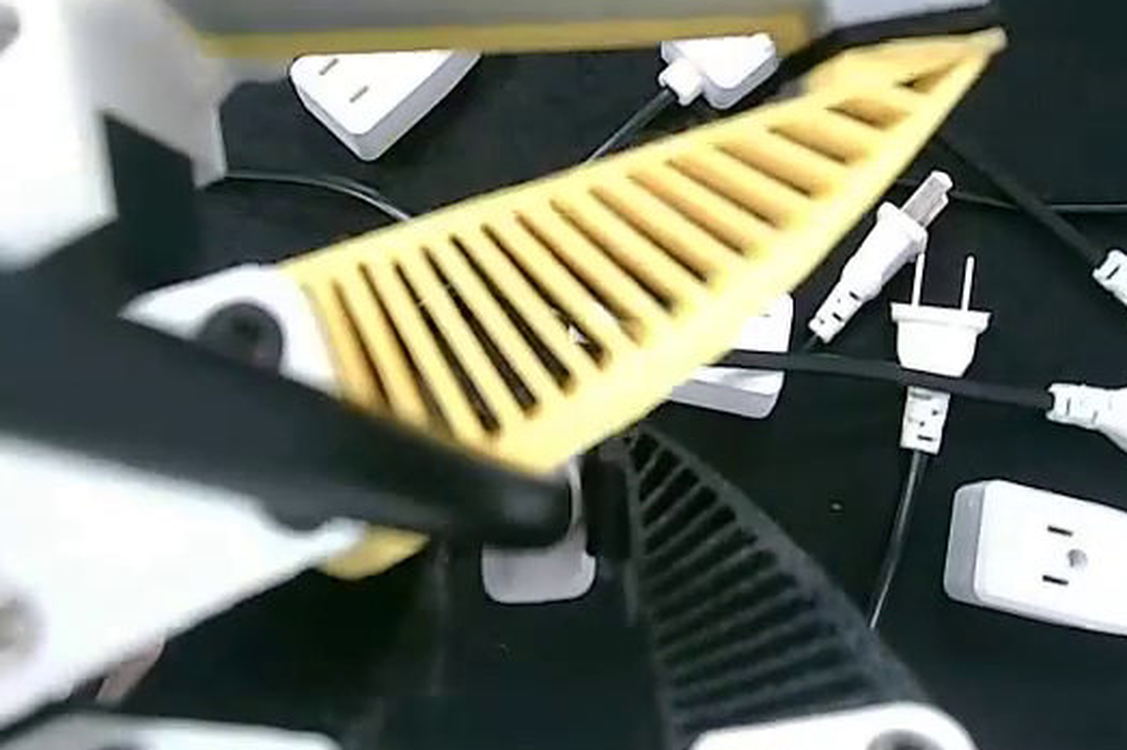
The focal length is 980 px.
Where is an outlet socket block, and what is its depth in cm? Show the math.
Position in the image: (1056, 557)
Edge pixels: (1055, 624), (1083, 500)
Size in pixels = √((1083 - 1055)² + (624 - 500)²) = 127 px
True size ≈ 3.1 cm
Distance = focal length · true size / size in pixels = 980 · 3.1 / 127 = 23.9 cm
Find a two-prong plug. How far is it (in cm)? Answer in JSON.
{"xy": [927, 320], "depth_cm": 26.1}
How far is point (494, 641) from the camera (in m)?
0.25
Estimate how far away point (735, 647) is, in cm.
9.1
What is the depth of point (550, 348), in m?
0.07
